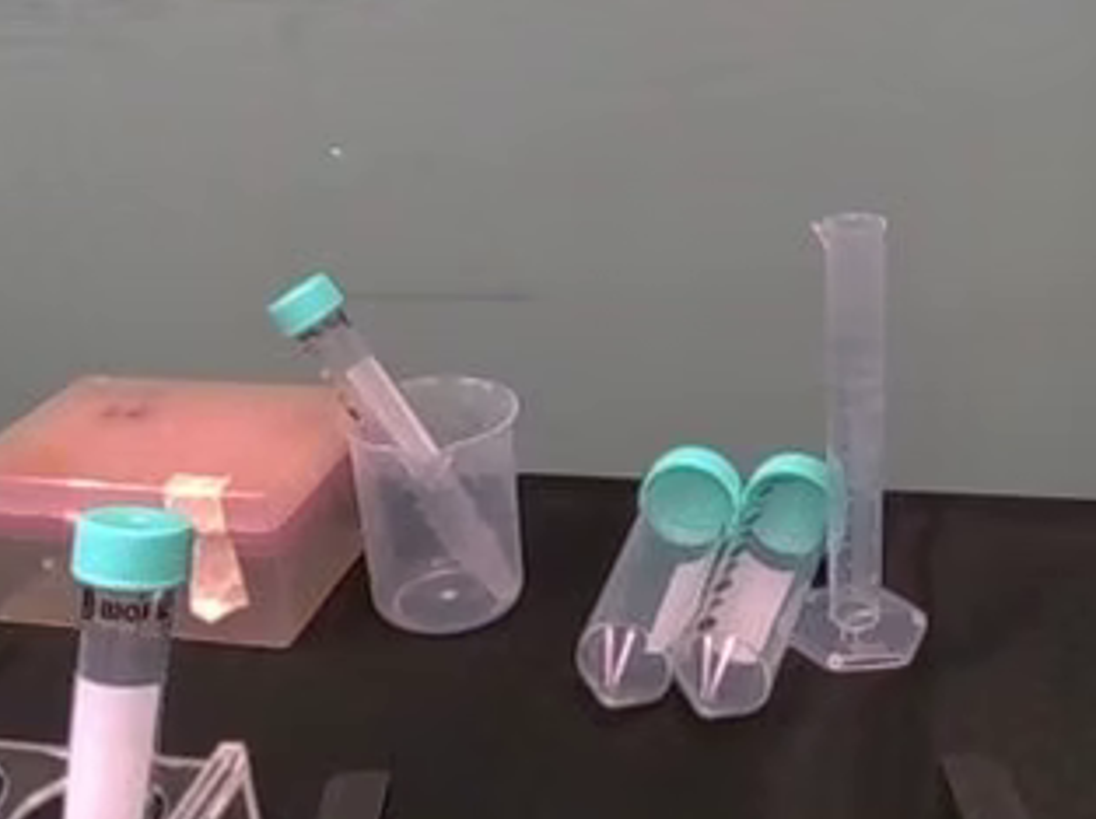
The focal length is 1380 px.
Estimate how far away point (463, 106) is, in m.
0.78
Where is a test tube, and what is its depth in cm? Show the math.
Pixel: (691, 495)
Edges: (618, 562), (702, 595)
Apparent size = √((702 - 618)² + (595 - 562)²) = 90 px
Real size ≈ 2.9 cm
Depth = focal length × real size / apparent size = 1380 × 2.9 / 90 = 44.5 cm
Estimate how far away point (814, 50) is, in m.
0.71
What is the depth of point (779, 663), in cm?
39.3
